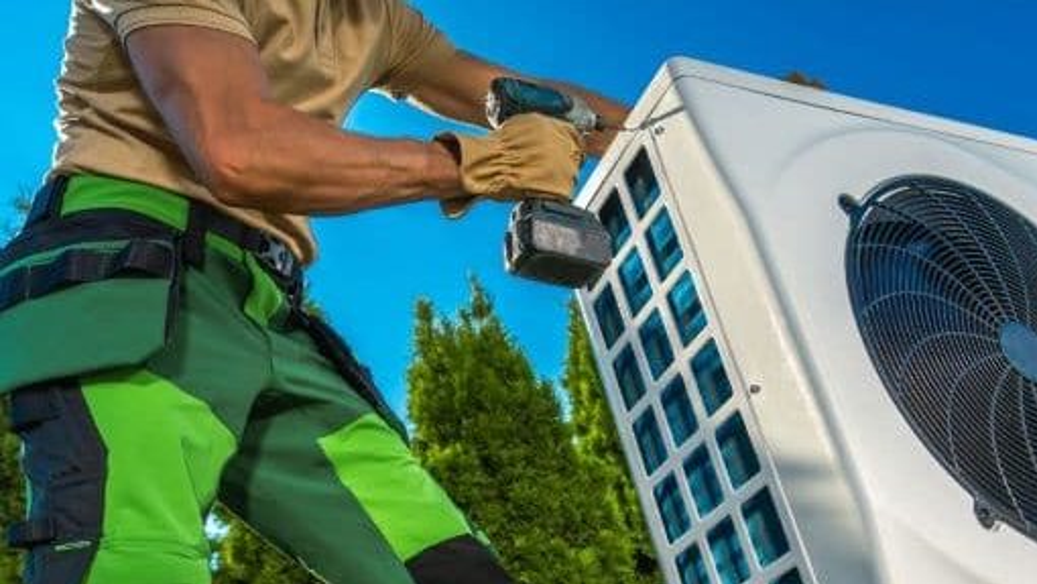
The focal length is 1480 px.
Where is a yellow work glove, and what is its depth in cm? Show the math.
Position in the image: (515, 161)
Edge pixels: (442, 200), (580, 147)
Span in the image = sqrt((580 - 442)^2 + (200 - 147)^2) = 148 px
Physical span: about 13.9 cm
Distance from the camera = focal length * physical span / span in the image = 1480 * 13.9 / 148 = 139.0 cm
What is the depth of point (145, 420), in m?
1.207
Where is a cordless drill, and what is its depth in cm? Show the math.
Position in the image: (550, 220)
Edge pixels: (527, 82), (566, 285)
Span in the image = sqrt((566 - 527)^2 + (285 - 82)^2) = 207 px
Physical span: about 19.7 cm
Distance from the camera = focal length * physical span / span in the image = 1480 * 19.7 / 207 = 140.9 cm
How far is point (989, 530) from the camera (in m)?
1.737
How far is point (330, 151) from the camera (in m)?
1.264
